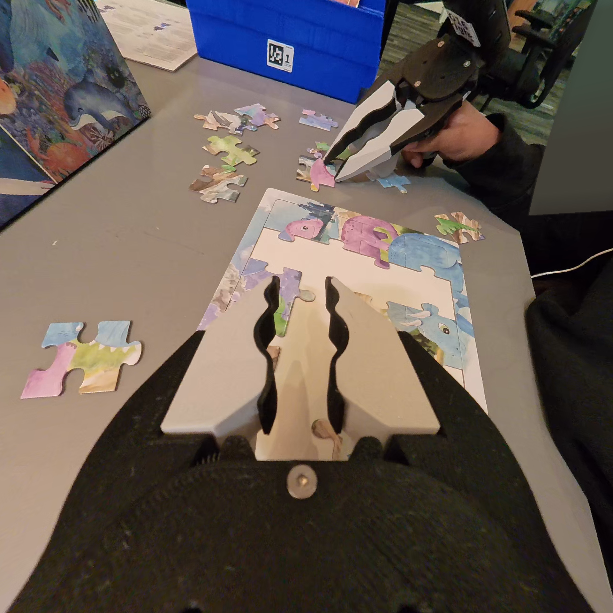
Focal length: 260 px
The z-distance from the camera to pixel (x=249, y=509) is 4.6 cm.
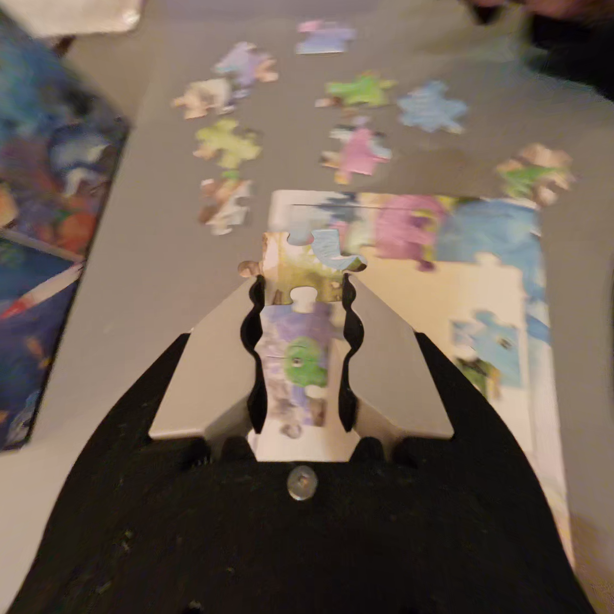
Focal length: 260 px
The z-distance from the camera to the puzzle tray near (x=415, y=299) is 20.0 cm.
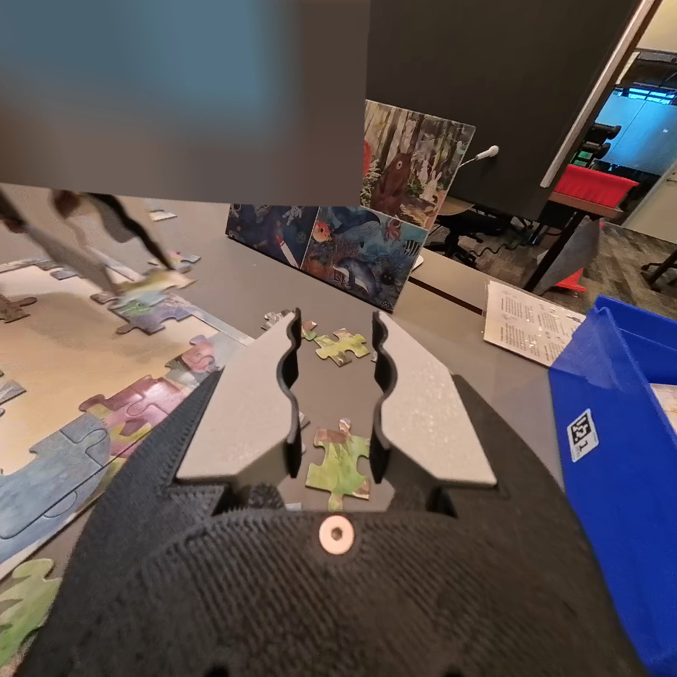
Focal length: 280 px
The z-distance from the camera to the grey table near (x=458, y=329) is 39.0 cm.
